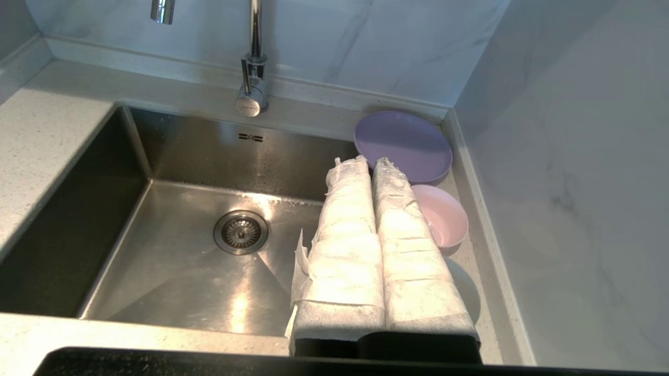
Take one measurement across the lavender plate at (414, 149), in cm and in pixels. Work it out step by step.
Actual span ≈ 21.5 cm
Opposite edges: (355, 128), (452, 163)
Span in pixels = √((452 − 355)² + (163 − 128)²) = 103 px
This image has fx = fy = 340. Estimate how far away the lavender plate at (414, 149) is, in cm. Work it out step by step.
Distance = focal length × actual span / span in pixels = 340 × 21.5 / 103 = 71.0 cm
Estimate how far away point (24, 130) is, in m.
0.56
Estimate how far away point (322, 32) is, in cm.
66.0
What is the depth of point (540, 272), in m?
0.47
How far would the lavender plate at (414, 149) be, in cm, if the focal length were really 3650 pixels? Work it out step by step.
Distance = focal length × actual span / span in pixels = 3650 × 21.5 / 103 = 761.9 cm
